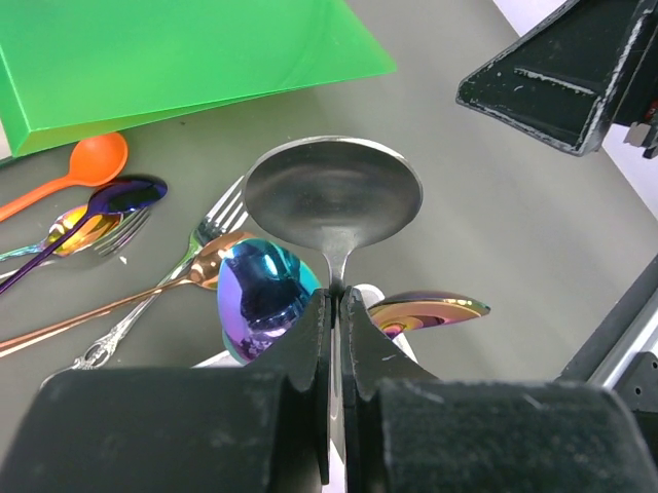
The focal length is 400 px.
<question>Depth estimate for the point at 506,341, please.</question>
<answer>About 37.3 centimeters</answer>
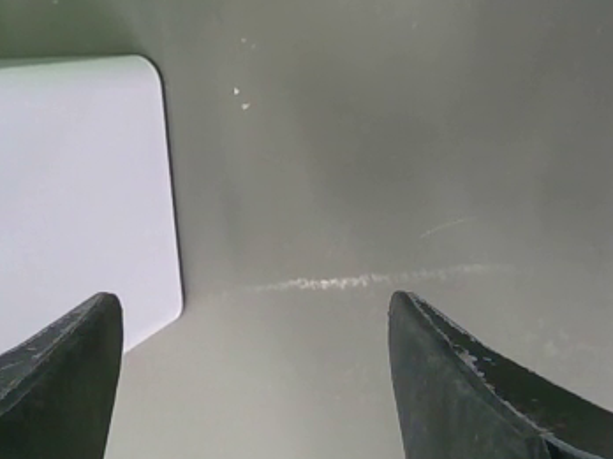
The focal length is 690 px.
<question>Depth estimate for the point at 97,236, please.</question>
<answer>About 19.7 centimeters</answer>
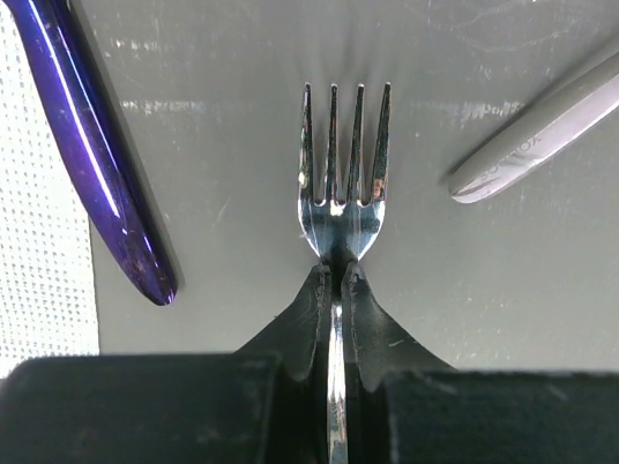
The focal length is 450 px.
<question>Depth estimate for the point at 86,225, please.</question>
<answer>About 14.7 centimeters</answer>
